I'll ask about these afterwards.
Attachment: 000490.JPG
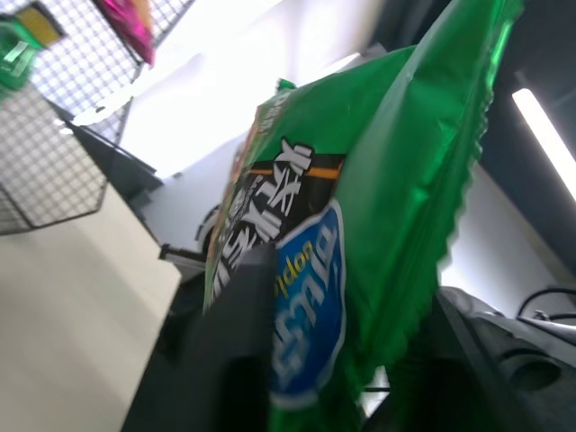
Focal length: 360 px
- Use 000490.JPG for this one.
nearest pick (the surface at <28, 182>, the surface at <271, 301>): The surface at <271, 301>
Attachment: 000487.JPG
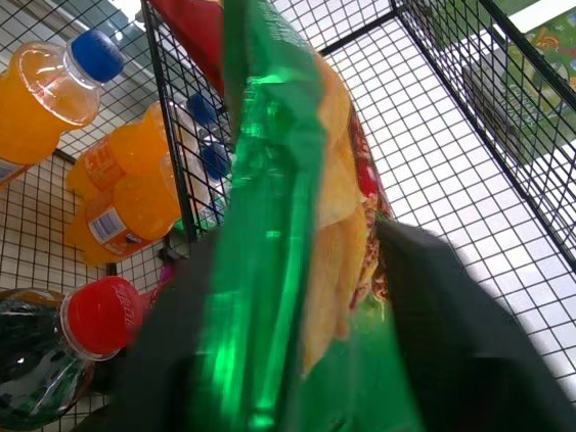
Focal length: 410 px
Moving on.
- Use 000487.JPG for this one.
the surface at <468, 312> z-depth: 6.8 centimeters
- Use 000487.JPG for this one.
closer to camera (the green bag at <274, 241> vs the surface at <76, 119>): The green bag at <274, 241>
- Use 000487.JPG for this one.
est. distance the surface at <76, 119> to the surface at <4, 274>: 13.5 centimeters
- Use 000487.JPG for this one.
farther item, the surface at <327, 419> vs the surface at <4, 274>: The surface at <4, 274>
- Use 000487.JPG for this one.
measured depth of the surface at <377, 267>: 8.7 centimeters
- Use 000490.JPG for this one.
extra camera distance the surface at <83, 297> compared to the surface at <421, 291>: 33.3 centimeters
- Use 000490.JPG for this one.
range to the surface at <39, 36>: 30.9 centimeters
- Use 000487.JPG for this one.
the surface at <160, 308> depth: 6.6 centimeters
